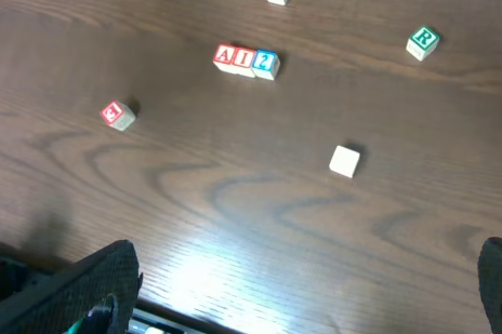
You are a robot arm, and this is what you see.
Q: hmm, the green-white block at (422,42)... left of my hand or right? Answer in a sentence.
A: Relative to the end effector, the green-white block at (422,42) falls on the right.
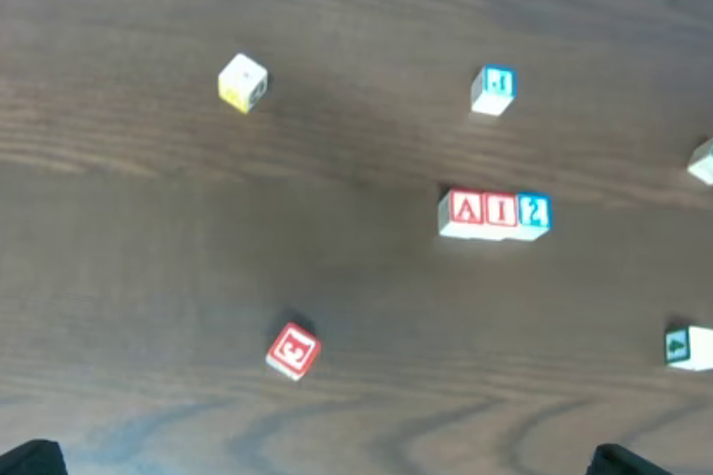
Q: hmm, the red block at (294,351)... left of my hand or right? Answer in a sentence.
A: Relative to the end effector, the red block at (294,351) falls on the left.
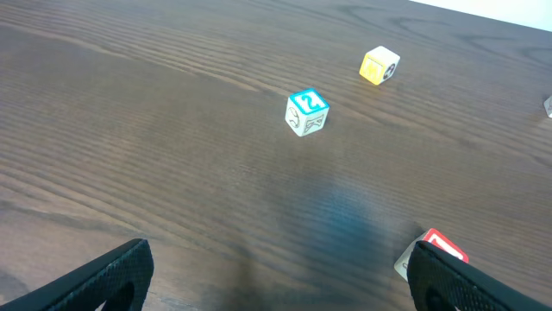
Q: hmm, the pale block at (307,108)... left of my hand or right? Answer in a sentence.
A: Relative to the end effector, the pale block at (307,108) falls on the right.
